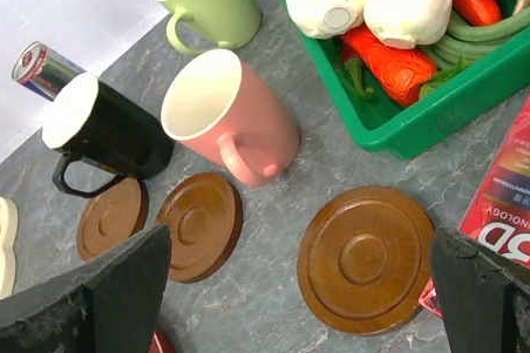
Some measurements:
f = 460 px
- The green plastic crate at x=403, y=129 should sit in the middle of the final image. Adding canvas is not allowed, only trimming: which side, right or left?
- Left.
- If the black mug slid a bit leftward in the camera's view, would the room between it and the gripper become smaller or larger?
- Larger.
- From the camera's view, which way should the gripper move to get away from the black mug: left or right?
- Right.
